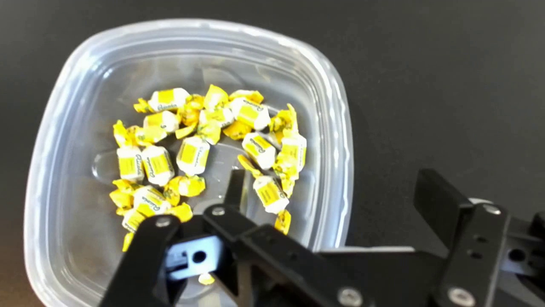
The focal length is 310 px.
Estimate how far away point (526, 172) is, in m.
0.178
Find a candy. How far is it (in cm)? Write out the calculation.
Location: (258, 147)
Opposite edges: (245, 135), (273, 163)
Span in pixels = sqrt((273 - 245)^2 + (163 - 135)^2) = 40 px
Actual span ≈ 2.5 cm
Depth = focal length * actual span / span in pixels = 310 * 2.5 / 40 = 19.4 cm
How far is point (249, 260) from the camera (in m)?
0.093
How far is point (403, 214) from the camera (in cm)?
18.9
